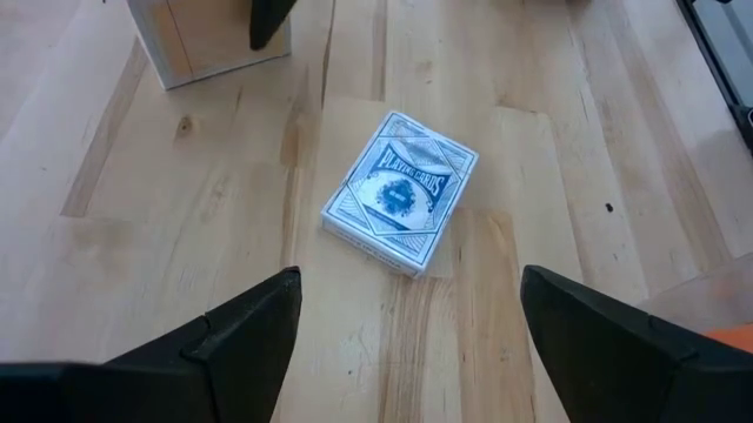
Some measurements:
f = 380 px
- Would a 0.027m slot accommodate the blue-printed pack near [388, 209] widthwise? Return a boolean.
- False
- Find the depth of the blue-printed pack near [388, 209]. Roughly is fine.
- Looks like 22cm.
